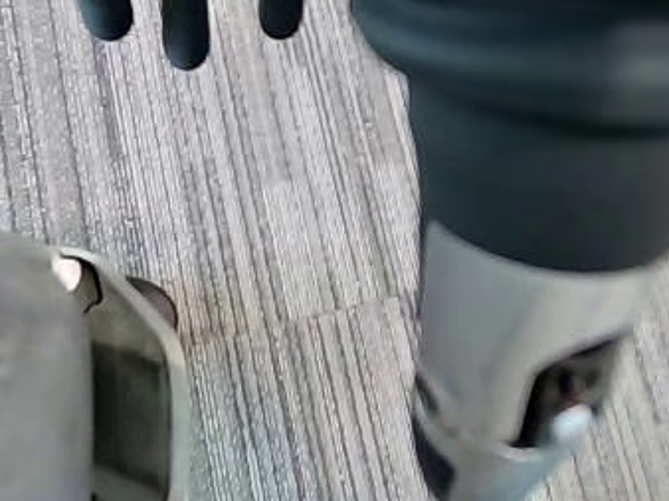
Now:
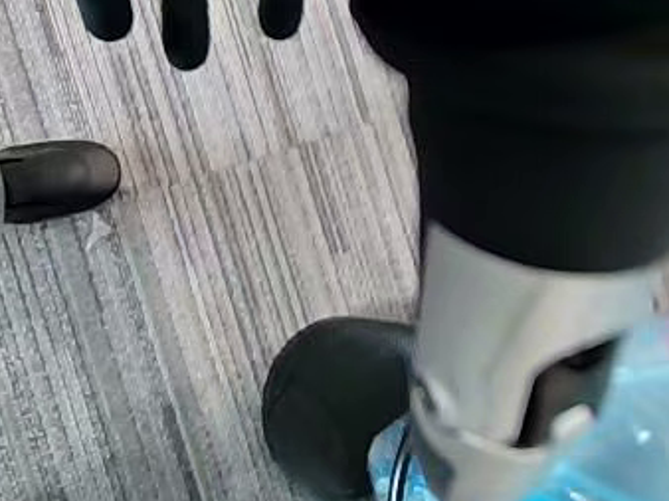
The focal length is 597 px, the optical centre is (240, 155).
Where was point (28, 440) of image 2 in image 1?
out of view
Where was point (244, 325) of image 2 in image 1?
out of view
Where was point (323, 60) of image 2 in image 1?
hidden
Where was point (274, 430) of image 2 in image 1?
out of view
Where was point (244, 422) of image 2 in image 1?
out of view
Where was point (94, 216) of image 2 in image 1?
hidden
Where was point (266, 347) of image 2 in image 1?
out of view
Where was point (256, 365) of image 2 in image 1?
out of view
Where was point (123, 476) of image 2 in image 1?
out of view
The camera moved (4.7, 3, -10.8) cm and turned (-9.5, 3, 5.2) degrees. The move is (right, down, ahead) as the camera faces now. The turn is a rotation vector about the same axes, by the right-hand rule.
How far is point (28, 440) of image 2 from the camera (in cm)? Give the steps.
Same point in image 1: out of view, so can't triangulate
Estimated depth ≈ 48.6 cm
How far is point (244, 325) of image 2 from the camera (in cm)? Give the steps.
Same point in image 1: out of view, so can't triangulate
Estimated depth ≈ 55.8 cm
